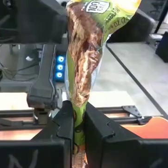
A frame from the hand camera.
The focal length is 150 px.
Q1. The bar at (87, 60) is how far from the camera? Measure in inches.
A1. Around 3.2 inches

Q2. Quick one: depth of the spot at (159, 109)? Measure in inches.
A2. Around 79.4 inches

Q3. I want to know how far the spot at (16, 111) is from the camera. Measure in inches.
A3. Around 20.3 inches

Q4. Can you estimate how far the spot at (16, 111) is from the bar at (87, 60)? Measure in inches.
A4. Around 20.1 inches

Q5. Is the spot at (103, 101) or the spot at (126, 71) the nearer one?
A5. The spot at (103, 101)

Q6. Camera distance of the spot at (160, 7)? Measure in inches.
A6. Around 171.5 inches

Q7. The spot at (113, 15) — depth? Measure in inches.
A7. Around 3.4 inches

Q8. How far into the scene is the spot at (47, 79), counting from the camera? Measure in inches.
A8. Around 16.9 inches

